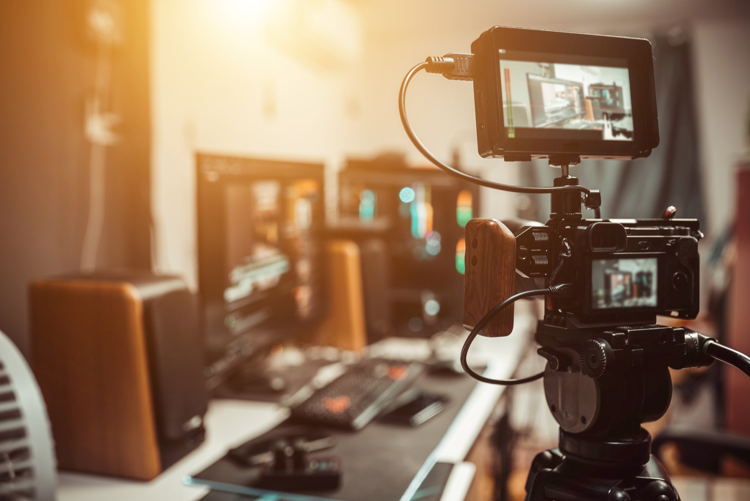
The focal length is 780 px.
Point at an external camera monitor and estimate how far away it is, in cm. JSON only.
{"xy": [563, 95], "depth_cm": 70.8}
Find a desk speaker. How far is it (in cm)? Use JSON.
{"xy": [119, 370], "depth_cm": 94.6}
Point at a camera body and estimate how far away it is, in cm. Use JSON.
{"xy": [587, 263], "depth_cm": 66.8}
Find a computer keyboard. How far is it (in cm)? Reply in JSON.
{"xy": [358, 393], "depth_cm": 115.9}
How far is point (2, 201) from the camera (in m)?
1.112
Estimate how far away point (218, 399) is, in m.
1.243
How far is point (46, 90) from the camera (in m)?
1.181
